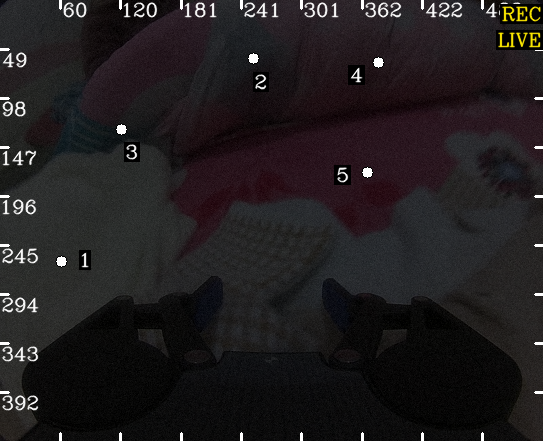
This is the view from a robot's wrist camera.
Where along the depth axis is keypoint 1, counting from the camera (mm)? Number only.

208

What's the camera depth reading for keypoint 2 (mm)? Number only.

310

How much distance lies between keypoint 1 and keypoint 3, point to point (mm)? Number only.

266

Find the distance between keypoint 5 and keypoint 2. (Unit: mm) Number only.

227

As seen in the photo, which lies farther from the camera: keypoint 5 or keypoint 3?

keypoint 3

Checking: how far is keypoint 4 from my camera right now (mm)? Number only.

323

